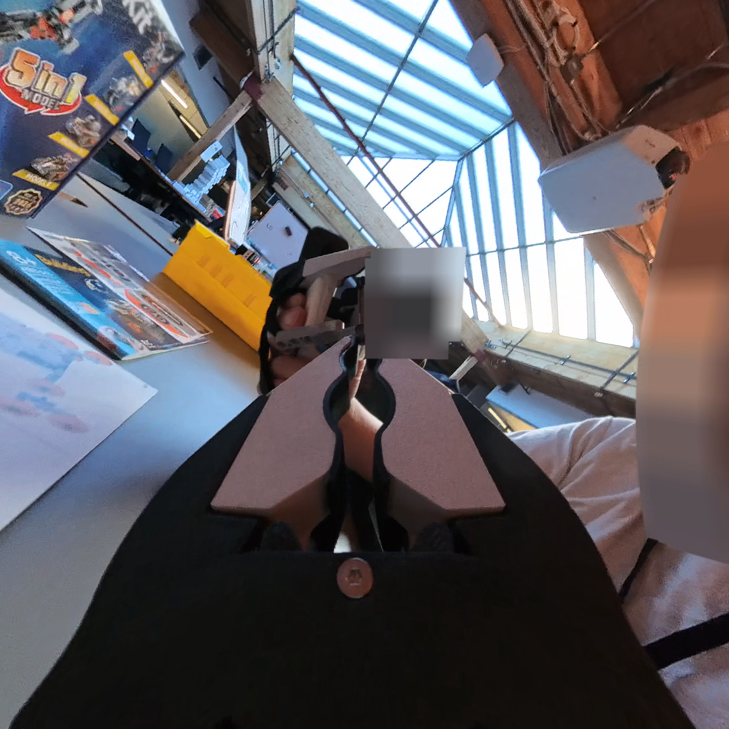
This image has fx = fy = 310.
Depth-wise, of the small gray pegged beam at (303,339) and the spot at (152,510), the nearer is the spot at (152,510).
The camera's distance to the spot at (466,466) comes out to 73 mm.
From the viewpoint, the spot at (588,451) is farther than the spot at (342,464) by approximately 285 mm.
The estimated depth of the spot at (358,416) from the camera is 400 mm.
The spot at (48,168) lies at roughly 270 mm from the camera.
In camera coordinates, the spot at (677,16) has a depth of 1749 mm.
